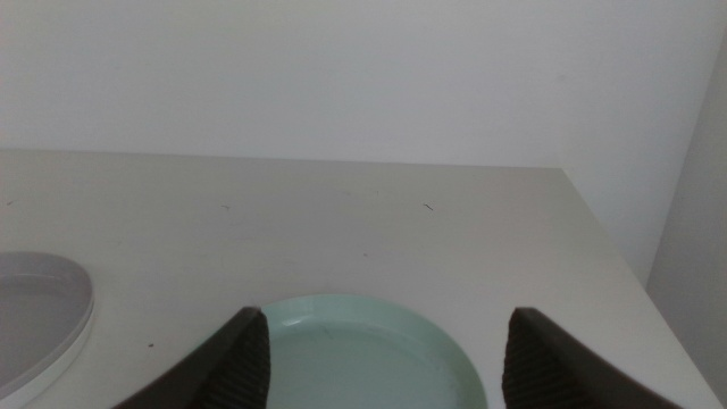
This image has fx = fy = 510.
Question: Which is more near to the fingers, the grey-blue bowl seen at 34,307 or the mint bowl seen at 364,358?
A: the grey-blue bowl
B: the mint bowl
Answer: B

